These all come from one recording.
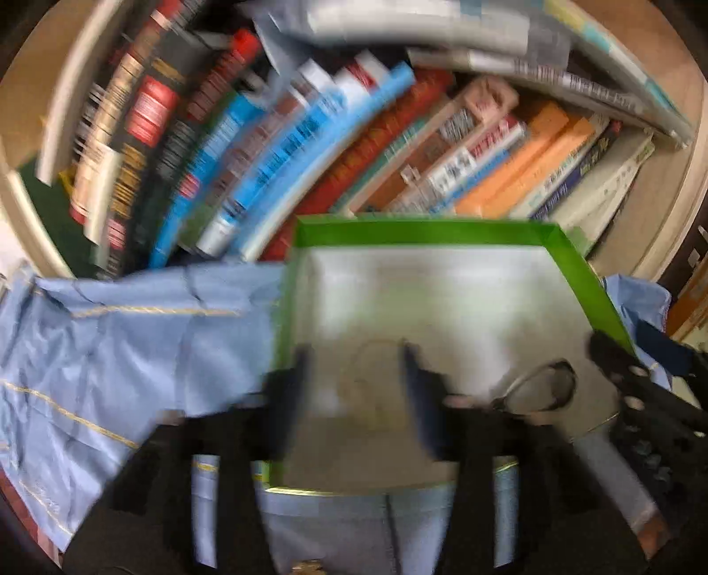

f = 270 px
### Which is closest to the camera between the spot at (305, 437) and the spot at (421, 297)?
The spot at (305, 437).

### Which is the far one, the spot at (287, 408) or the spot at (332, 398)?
The spot at (332, 398).

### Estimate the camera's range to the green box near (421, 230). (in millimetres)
About 237 mm.

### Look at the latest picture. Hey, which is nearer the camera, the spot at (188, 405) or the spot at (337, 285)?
The spot at (188, 405).

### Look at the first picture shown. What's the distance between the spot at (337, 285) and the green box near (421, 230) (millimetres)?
About 98 mm.

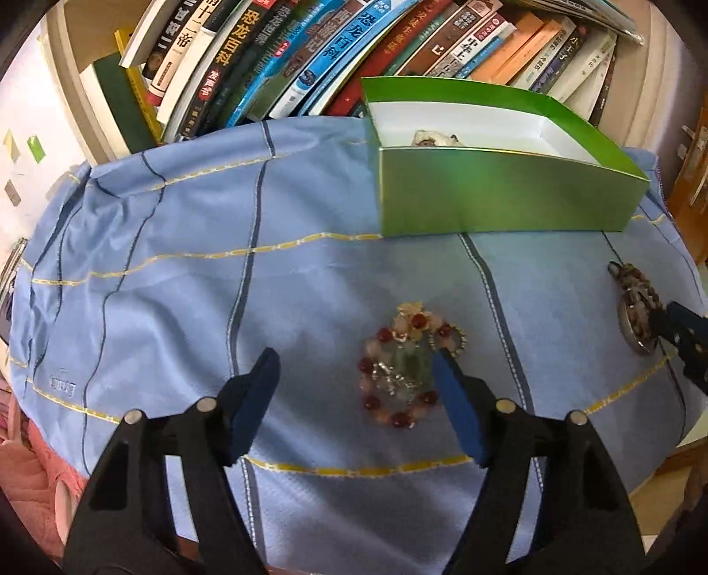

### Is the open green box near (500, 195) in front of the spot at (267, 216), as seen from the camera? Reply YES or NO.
YES.

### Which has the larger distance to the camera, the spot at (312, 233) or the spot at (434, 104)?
The spot at (434, 104).

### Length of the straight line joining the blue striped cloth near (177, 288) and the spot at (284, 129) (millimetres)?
About 215 mm.

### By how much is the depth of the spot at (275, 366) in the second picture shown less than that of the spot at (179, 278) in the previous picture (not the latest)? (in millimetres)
128 mm.

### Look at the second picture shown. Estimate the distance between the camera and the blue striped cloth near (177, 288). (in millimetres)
About 185 mm.

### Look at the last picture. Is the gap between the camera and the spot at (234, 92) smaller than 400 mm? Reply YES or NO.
YES.

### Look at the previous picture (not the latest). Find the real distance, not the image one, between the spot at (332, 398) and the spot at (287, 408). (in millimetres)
About 128 mm.

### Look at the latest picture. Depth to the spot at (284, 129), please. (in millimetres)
About 279 mm.

